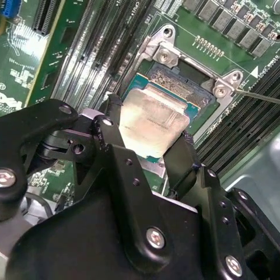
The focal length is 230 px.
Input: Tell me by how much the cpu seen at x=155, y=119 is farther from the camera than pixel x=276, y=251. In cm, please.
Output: 5.2
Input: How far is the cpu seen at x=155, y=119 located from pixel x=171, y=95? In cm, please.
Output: 1.8
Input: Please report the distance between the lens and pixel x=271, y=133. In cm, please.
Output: 18.5
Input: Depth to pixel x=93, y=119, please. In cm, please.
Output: 11.4
